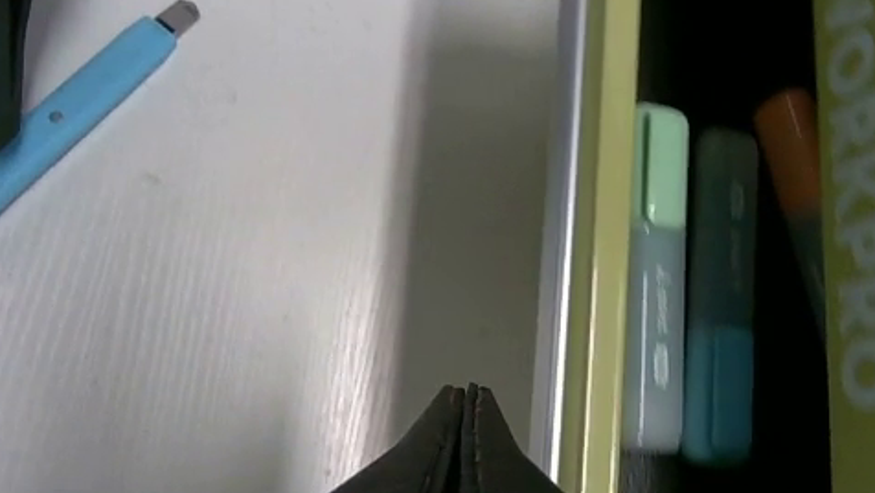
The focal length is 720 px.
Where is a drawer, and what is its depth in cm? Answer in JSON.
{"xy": [592, 205], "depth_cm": 18.8}
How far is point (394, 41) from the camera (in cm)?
32.8
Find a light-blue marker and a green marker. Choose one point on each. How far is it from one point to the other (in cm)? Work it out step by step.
Light-blue marker: pixel (721, 295), depth ≈ 24.2 cm
Green marker: pixel (657, 278), depth ≈ 23.6 cm
Offset across the image ≈ 2.4 cm
Depth offset = 24.2 - 23.6 = 0.6 cm
Straight-line distance = √(offset across the image² + depth offset²) = √(2.4² + 0.6²) = 2.5 cm
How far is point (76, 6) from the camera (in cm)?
29.0
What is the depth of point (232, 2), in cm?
30.9
